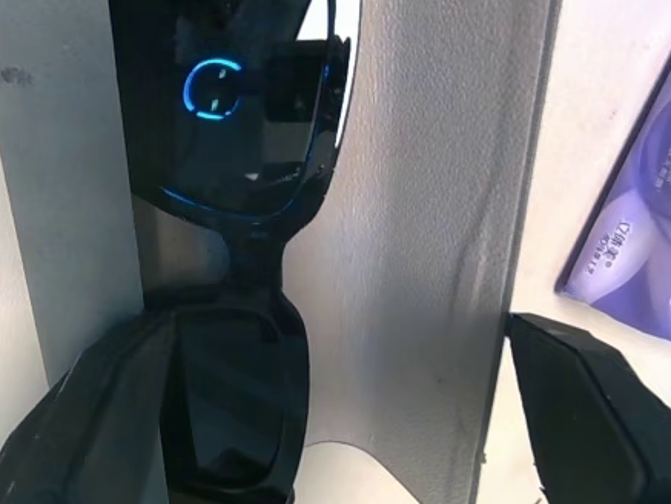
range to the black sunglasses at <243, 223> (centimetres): 11.8
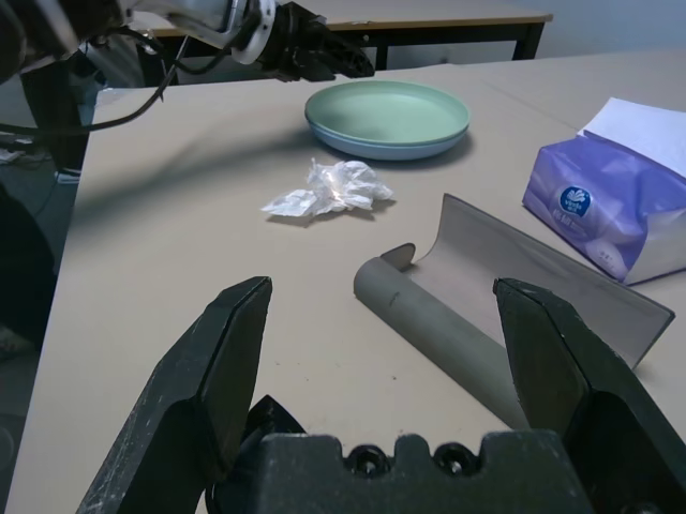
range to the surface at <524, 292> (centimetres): 10.6
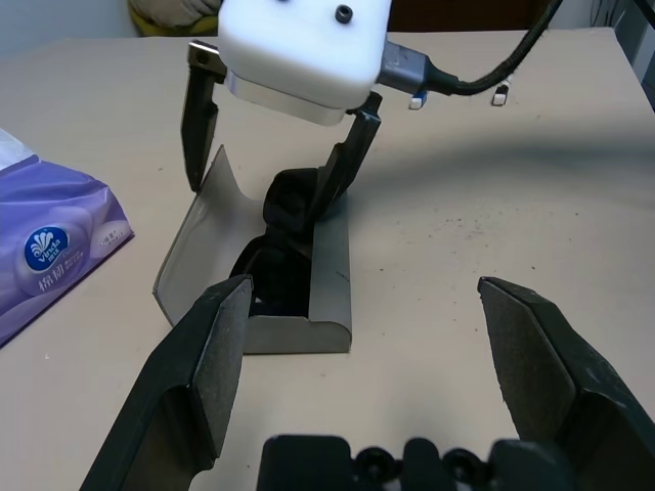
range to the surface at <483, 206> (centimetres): 28.6
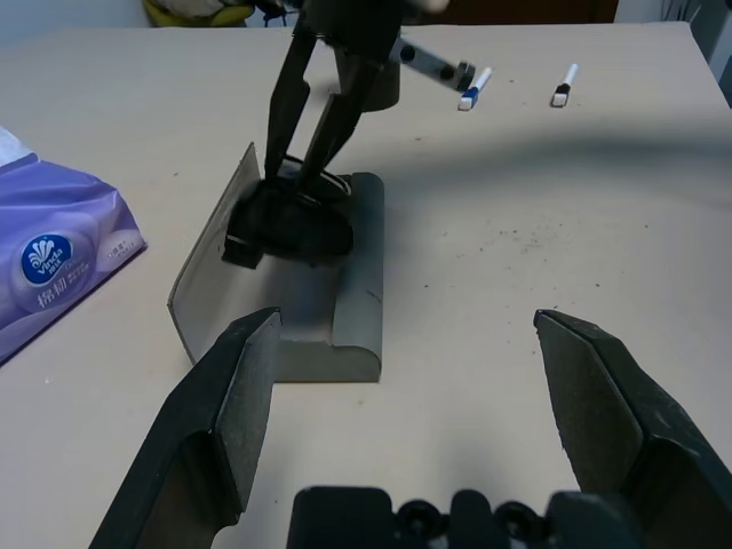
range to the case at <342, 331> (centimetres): 19.4
